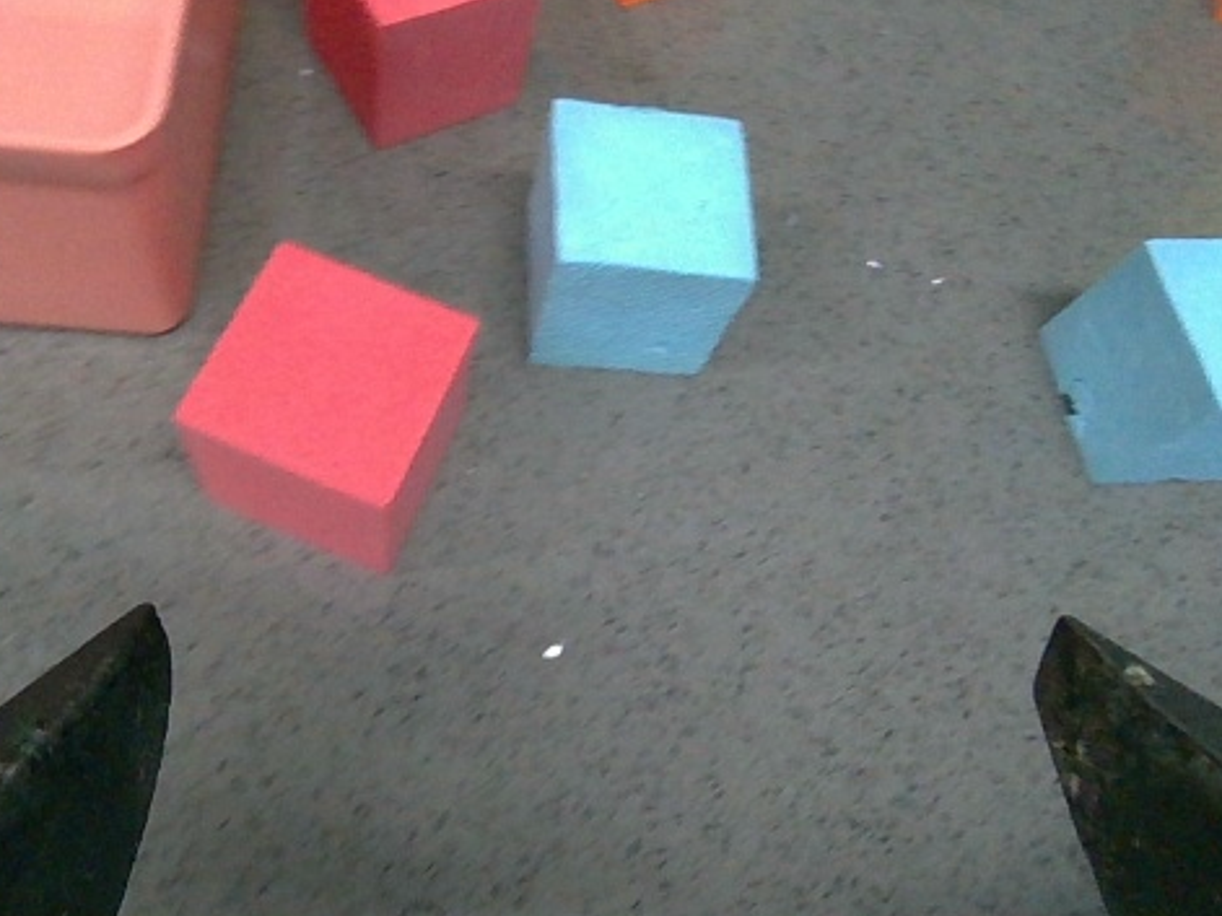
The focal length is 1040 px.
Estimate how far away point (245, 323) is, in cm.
27.0
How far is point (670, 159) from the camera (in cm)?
31.2
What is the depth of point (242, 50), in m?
0.383
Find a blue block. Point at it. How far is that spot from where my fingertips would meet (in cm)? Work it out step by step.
Where the fingertips would meet: at (589, 679), depth ≈ 10.2 cm
Blue block: at (1189, 361), depth ≈ 31.0 cm
Ahead = object depth - fingertip depth = 31.0 - 10.2 = 20.8 cm
Right of the fingertips ≈ 20.0 cm
Down from the fingertips ≈ -5.1 cm
Straight-line distance = sqrt(ahead^2 + right^2 + down^2) = sqrt(20.8^2 + 20.0^2 + (-5.1)^2) = 29.3 cm
